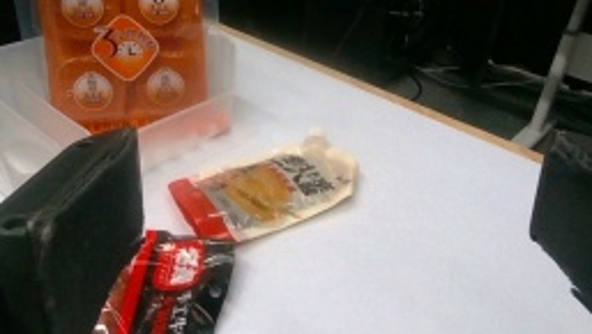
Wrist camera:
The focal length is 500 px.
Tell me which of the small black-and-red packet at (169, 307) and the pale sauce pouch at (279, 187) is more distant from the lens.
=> the pale sauce pouch
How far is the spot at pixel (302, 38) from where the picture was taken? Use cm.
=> 181.8 cm
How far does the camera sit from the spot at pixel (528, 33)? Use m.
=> 1.996 m
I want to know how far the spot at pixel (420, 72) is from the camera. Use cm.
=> 217.0 cm
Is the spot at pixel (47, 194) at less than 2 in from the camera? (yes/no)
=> no
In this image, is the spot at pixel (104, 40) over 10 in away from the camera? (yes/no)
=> yes
